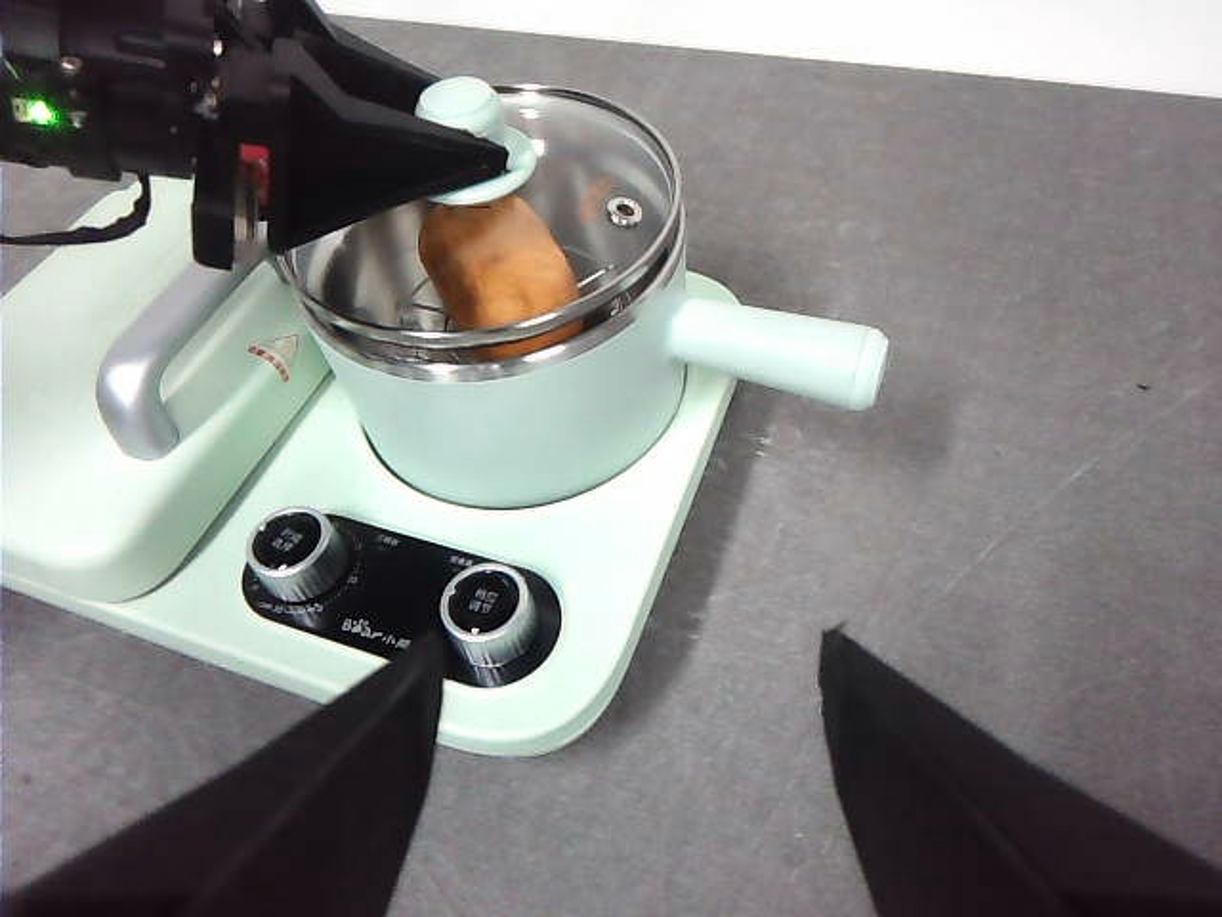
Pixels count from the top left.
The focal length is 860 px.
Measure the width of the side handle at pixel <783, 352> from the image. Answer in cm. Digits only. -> 2.9
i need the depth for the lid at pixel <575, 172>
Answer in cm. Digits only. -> 36.7
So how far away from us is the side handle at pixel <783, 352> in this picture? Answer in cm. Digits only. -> 32.5
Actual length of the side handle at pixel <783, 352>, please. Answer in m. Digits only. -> 0.083
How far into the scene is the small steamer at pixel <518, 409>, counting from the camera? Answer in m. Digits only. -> 0.316
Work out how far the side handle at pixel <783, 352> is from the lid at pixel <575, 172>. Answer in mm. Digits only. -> 122
